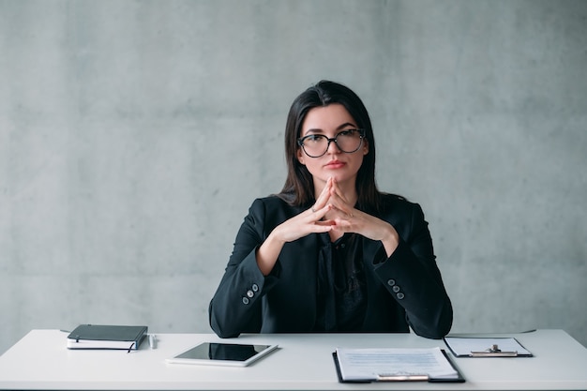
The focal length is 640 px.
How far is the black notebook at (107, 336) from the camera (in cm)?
199.6
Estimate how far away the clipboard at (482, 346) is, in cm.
197.4
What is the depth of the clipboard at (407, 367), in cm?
167.8
